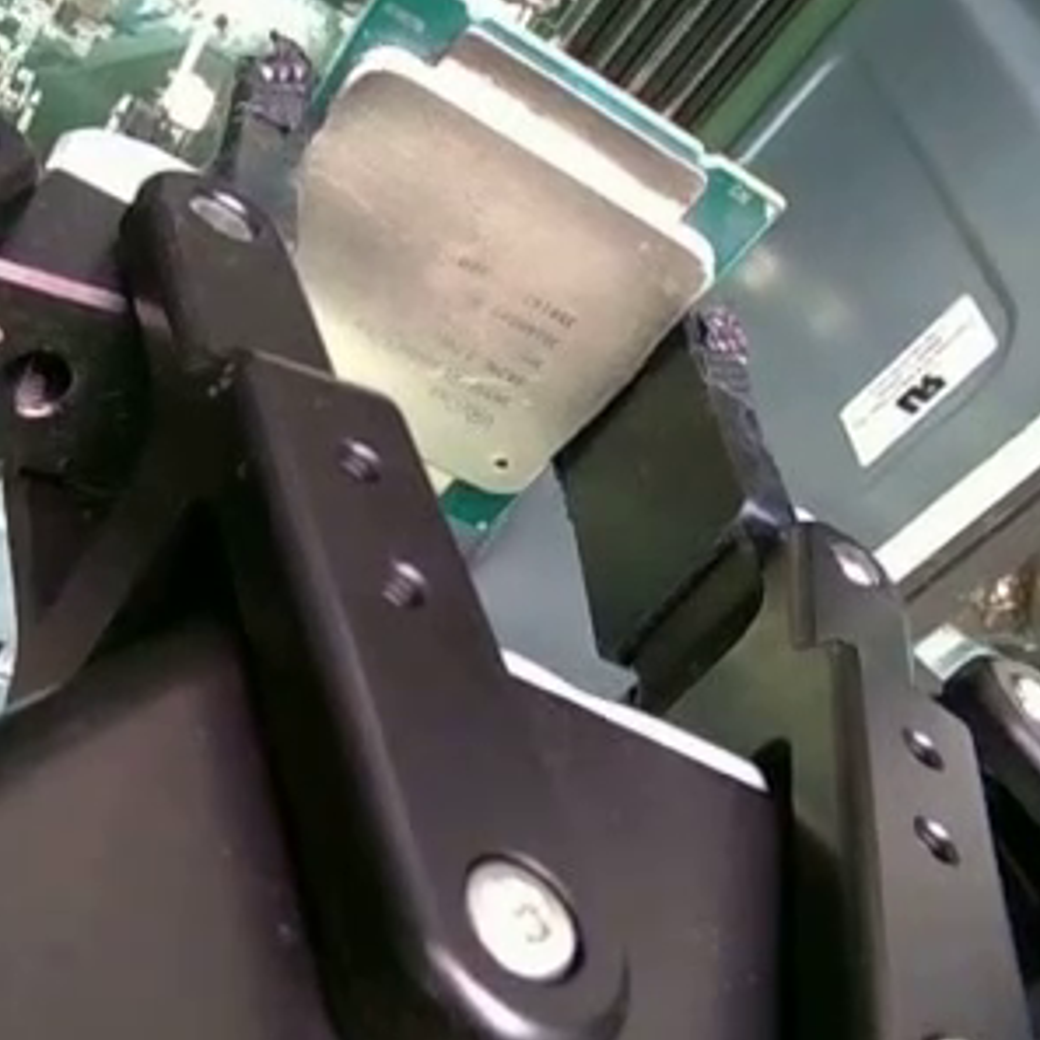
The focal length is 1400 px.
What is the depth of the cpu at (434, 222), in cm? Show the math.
Physical size ≈ 4.3 cm
Edge pixels: (310, 139), (642, 361)
Size in the image = √((642 − 310)² + (361 − 139)²) = 399 px
Distance from the camera = focal length × physical size ÷ size in the image = 1400 × 4.3 ÷ 399 = 15.1 cm
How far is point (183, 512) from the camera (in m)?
0.09
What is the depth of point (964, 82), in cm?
25.6
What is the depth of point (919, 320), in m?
0.24
